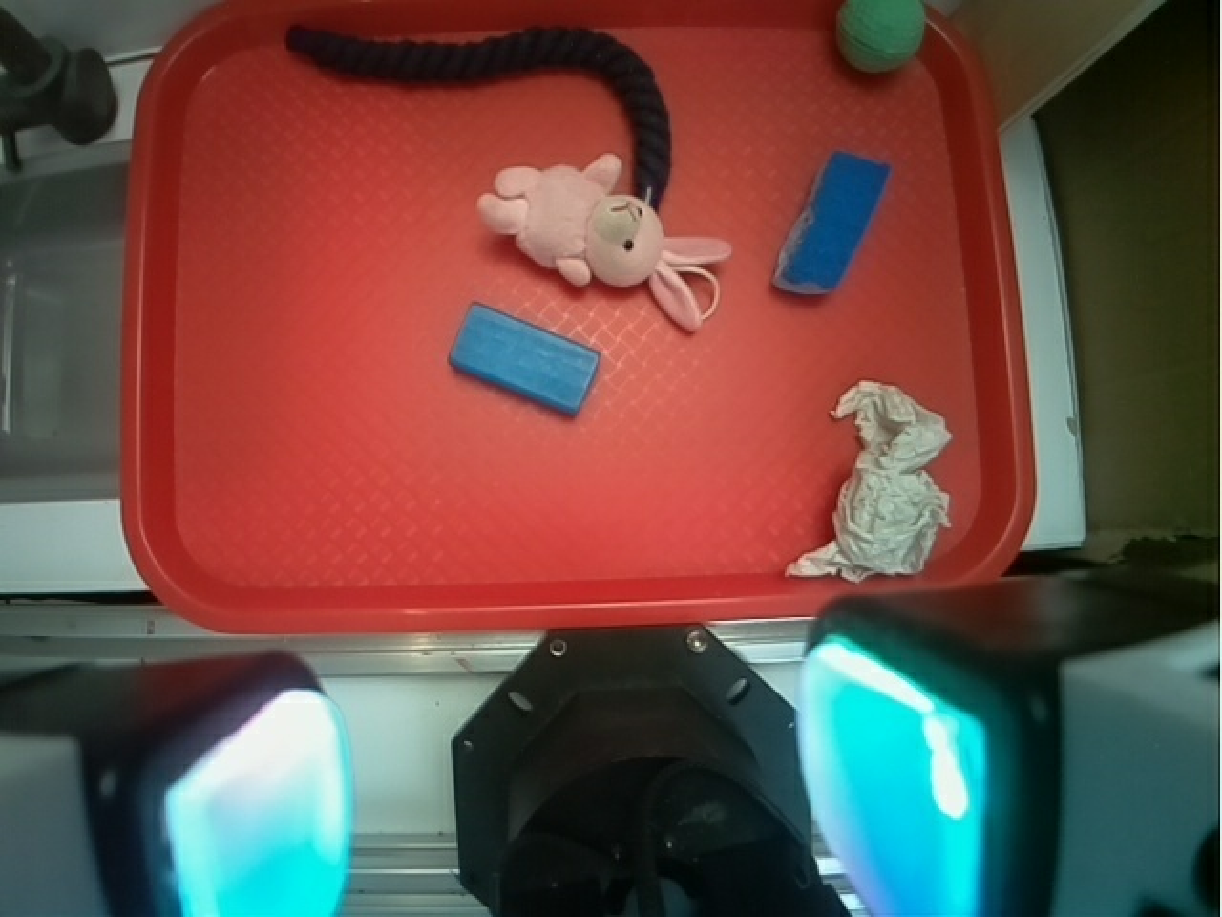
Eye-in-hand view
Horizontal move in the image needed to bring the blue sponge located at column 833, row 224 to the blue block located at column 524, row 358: left.
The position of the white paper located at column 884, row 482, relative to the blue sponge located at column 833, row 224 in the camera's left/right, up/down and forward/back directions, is 1.8 cm to the right, 11.9 cm down and 1.0 cm back.
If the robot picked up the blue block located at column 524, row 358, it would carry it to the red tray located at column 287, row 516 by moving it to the left in the frame.
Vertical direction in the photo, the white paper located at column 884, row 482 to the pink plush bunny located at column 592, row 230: up.
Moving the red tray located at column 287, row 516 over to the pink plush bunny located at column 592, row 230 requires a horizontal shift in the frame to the right.
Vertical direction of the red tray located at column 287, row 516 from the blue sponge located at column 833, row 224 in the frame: down
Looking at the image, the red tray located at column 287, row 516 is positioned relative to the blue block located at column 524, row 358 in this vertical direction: down.
